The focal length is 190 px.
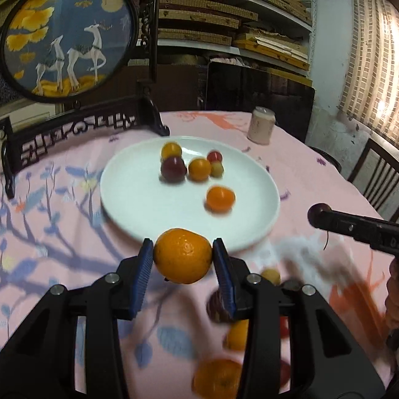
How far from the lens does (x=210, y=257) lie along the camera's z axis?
0.384 ft

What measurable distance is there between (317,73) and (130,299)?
1883 millimetres

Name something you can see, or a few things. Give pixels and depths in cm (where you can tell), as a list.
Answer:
- dark plum [173, 169]: 27.5 cm
- white plate [133, 196]: 25.2 cm
- framed deer screen [65, 46]
- pale can [260, 125]: 43.7 cm

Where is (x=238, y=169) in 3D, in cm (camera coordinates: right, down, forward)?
(7.1, -5.4, 33.2)

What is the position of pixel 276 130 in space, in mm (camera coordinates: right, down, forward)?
(265, -231, 574)

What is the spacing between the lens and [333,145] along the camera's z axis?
1.260 meters

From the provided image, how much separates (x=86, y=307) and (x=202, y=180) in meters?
0.261

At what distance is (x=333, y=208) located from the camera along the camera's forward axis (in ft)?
0.996

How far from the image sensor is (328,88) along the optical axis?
43.40 inches

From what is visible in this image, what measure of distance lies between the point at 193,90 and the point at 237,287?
3.924ft

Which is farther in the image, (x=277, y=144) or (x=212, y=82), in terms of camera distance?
(x=212, y=82)

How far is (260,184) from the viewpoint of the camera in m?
0.297

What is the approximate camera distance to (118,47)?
27.8 centimetres

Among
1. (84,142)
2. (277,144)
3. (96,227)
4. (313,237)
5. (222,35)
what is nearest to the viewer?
(96,227)

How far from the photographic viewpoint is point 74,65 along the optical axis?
236 mm

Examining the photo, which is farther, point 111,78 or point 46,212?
point 111,78

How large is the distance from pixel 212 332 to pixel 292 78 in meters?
1.604

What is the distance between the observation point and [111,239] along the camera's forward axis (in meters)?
0.203
